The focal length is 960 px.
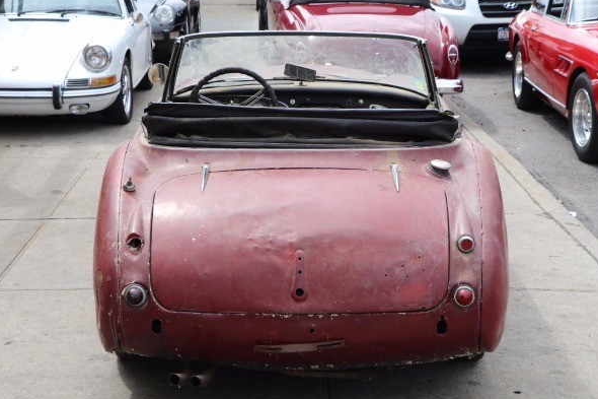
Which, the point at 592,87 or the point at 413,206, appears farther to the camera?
the point at 592,87

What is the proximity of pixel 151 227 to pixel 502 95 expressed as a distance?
8297mm

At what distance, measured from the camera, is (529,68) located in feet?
32.0

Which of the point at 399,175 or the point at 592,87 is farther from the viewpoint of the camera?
the point at 592,87

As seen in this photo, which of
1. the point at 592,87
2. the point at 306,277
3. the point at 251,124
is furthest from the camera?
the point at 592,87

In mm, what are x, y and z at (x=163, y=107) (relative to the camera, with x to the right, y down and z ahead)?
(-591, -403, 4168)

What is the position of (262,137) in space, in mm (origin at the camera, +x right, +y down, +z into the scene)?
(-158, -265, 4089)

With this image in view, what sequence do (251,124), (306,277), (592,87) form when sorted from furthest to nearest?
1. (592,87)
2. (251,124)
3. (306,277)

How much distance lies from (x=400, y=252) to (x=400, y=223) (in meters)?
0.13

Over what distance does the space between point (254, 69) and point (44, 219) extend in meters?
2.15

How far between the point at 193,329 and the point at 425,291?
0.85 meters

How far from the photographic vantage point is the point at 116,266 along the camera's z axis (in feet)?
11.6

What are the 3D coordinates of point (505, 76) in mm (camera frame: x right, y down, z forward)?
(2721, -1618, 12600)

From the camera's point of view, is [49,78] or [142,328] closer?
[142,328]

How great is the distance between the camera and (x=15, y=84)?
853 cm

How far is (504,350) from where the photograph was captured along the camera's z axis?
443cm

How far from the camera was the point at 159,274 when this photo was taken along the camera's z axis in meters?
3.48

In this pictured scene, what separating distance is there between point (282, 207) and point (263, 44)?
1.80m

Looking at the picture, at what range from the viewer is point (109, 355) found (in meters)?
4.34

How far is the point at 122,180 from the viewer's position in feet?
12.7

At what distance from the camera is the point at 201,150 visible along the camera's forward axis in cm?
399

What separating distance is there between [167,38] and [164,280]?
9.58m

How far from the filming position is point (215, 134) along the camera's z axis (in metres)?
4.11
